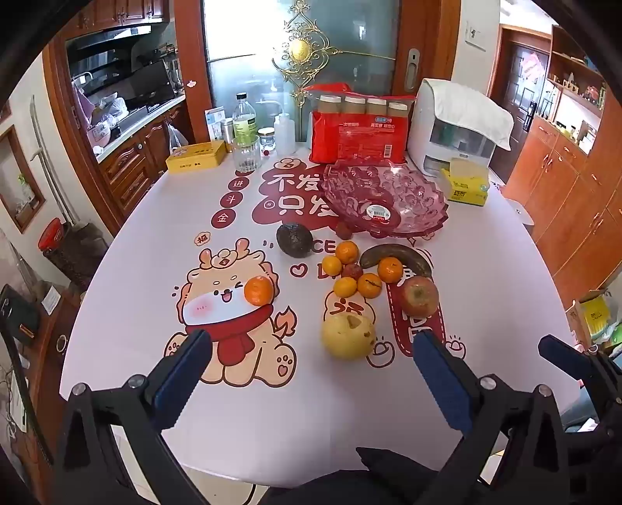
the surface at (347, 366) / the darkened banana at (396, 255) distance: 20.8 cm.
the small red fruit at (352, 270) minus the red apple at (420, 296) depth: 5.7 cm.
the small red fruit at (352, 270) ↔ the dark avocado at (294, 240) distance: 10.6 cm.
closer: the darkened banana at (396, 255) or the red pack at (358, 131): The darkened banana.
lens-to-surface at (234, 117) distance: 59.7 cm.
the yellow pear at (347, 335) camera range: 27.8 cm.
